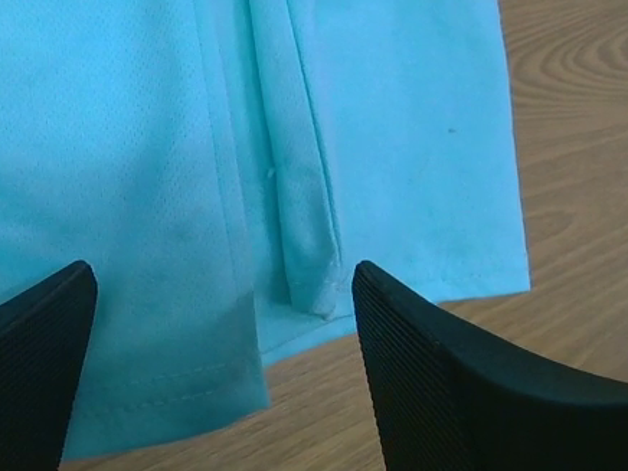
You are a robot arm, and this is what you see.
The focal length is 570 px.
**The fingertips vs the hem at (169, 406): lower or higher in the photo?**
Higher.

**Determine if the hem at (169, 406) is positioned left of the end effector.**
Yes.

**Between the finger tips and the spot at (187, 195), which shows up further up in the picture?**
The spot at (187, 195).

